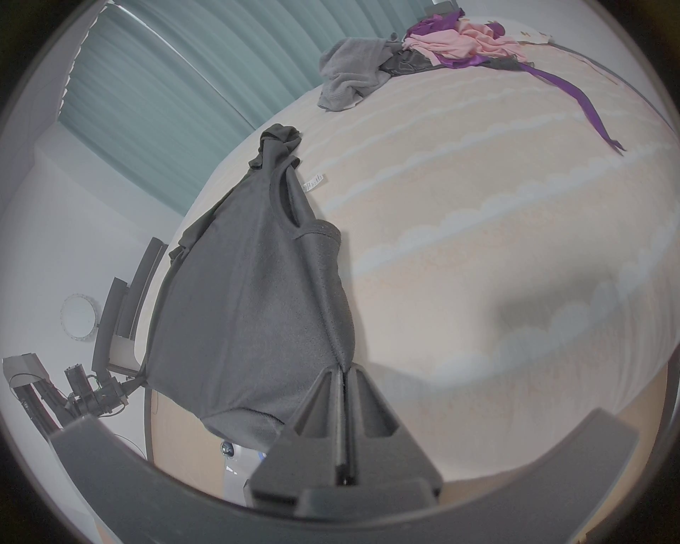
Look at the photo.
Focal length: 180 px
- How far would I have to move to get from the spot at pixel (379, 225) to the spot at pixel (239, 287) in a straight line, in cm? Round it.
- Around 14 cm.
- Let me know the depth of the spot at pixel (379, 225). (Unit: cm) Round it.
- Around 12 cm.
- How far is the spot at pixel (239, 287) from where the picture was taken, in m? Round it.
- Around 0.17 m.
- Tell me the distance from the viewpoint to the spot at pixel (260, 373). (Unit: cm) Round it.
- Around 11 cm.
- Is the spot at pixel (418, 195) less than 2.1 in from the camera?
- No.
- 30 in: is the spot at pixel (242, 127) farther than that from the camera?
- Yes.
